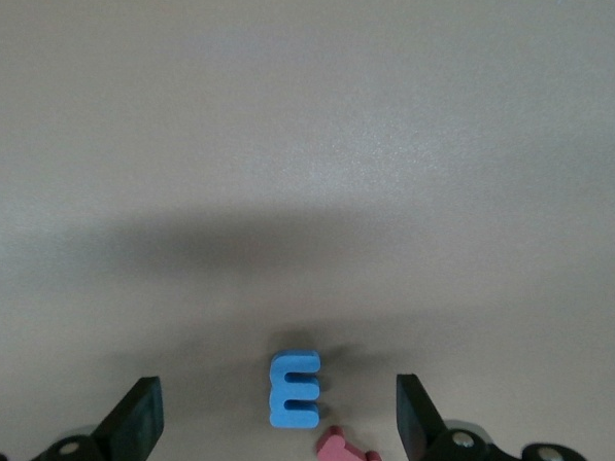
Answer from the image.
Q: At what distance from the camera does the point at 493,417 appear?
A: 19.7 centimeters
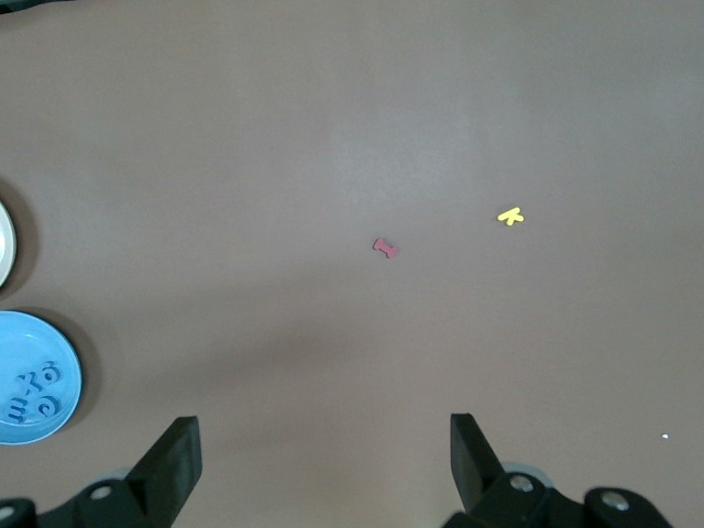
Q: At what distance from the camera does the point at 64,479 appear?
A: 65.5 centimeters
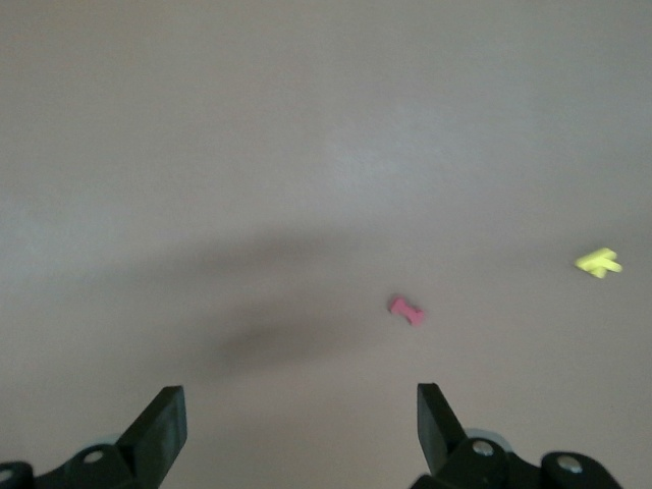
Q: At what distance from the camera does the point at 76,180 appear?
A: 35.7 centimeters
